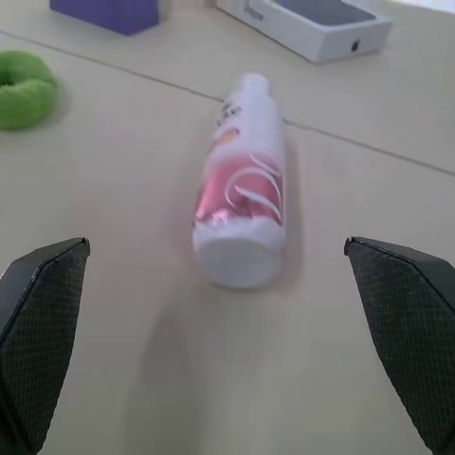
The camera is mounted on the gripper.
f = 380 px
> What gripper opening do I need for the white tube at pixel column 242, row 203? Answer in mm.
My estimate is 36mm.
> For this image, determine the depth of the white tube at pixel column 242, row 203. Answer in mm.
I'd estimate 142mm.
